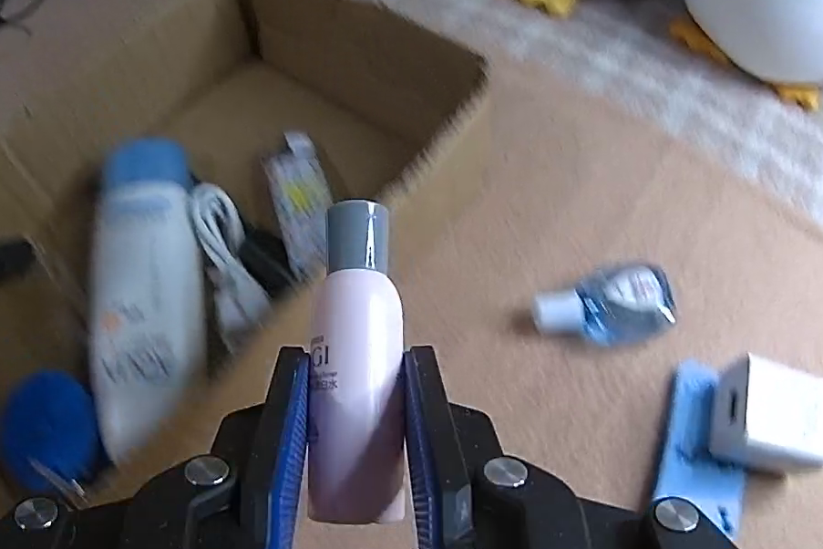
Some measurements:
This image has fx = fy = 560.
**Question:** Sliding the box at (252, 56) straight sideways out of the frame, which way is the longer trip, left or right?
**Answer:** right

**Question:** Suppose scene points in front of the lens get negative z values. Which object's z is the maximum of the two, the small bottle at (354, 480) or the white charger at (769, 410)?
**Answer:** the small bottle

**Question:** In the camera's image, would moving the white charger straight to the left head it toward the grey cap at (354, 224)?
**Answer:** yes

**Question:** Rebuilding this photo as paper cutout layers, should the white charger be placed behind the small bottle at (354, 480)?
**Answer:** yes

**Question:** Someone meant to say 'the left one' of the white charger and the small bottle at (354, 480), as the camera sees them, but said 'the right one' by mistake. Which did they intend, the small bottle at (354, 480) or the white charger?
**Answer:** the small bottle

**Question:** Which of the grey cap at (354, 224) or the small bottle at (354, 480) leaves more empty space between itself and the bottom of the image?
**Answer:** the grey cap

